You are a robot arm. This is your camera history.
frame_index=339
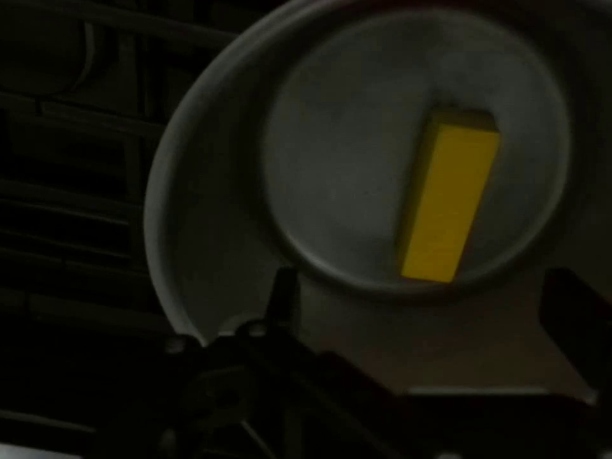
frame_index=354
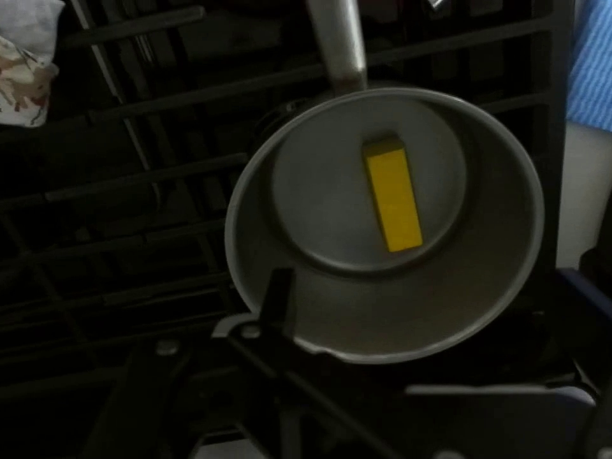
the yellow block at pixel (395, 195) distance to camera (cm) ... 33.3
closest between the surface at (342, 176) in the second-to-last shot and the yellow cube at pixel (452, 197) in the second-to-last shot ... yellow cube at pixel (452, 197) in the second-to-last shot
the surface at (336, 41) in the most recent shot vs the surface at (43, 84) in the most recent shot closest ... surface at (336, 41) in the most recent shot
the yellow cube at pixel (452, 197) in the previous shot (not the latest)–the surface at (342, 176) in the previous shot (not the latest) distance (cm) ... 5.8
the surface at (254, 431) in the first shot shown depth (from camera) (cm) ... 11.4
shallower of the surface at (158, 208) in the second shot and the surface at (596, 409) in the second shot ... surface at (596, 409) in the second shot
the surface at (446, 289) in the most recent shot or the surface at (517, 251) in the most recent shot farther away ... surface at (446, 289) in the most recent shot
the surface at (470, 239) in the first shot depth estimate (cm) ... 25.1
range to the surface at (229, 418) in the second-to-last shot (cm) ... 11.7
